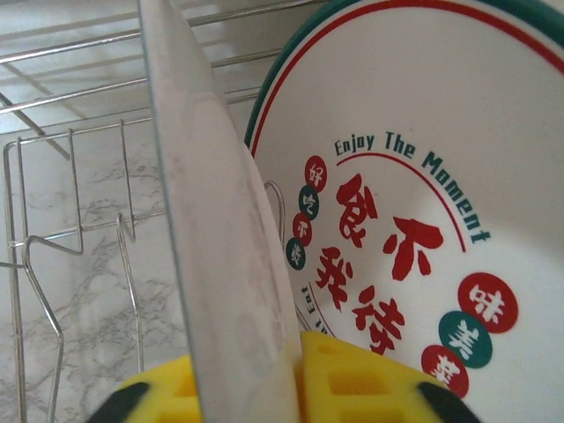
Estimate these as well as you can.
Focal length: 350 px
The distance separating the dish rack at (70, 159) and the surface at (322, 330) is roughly 7.6 inches.
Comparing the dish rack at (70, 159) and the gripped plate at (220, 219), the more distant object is the dish rack.
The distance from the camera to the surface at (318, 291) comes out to 6.4 inches.
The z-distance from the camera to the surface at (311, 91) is 5.6 inches.
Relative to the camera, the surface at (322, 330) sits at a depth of 6.4 inches.
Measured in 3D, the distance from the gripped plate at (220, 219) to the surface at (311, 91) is 4.0 inches.
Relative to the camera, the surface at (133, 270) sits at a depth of 8.6 inches.
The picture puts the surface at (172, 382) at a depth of 2.5 inches.
